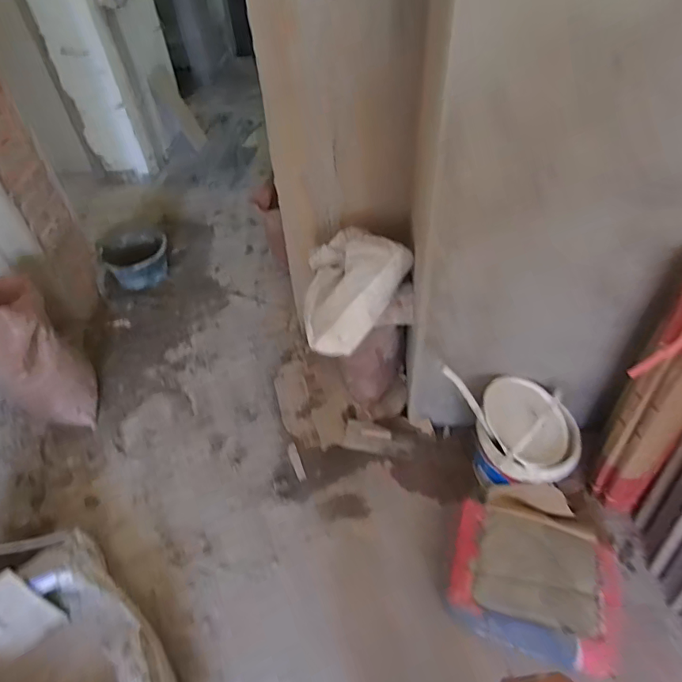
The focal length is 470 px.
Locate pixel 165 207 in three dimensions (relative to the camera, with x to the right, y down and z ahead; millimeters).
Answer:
(-869, -678, 2280)

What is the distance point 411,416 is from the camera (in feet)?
5.032

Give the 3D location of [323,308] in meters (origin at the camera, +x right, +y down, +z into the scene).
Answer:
(-0.048, -0.102, 1.315)

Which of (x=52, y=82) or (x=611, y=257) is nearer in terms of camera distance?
(x=611, y=257)

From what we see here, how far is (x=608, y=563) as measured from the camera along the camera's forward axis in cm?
123.4

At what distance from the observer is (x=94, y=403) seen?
160.8 cm

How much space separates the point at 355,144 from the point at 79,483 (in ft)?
4.148

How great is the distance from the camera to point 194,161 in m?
2.430

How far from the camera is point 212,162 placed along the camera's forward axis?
2.408 metres

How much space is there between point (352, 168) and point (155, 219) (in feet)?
4.483

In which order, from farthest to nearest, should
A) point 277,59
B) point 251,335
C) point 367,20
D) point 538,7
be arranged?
point 251,335 → point 277,59 → point 367,20 → point 538,7

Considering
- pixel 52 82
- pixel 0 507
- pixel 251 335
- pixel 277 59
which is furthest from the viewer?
pixel 52 82

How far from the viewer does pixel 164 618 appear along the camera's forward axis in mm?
1236

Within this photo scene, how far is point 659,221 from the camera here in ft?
3.028

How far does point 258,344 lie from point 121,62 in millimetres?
1449

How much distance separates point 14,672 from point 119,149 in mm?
2046

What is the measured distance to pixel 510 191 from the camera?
0.920m

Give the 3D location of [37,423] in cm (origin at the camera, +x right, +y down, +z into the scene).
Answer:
(-97.5, 25.2, 157.3)

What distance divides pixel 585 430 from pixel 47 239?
1787mm

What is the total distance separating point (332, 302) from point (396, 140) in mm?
471

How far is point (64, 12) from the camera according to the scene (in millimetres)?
1785

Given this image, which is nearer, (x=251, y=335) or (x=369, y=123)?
(x=369, y=123)

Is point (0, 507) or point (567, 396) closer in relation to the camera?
point (567, 396)
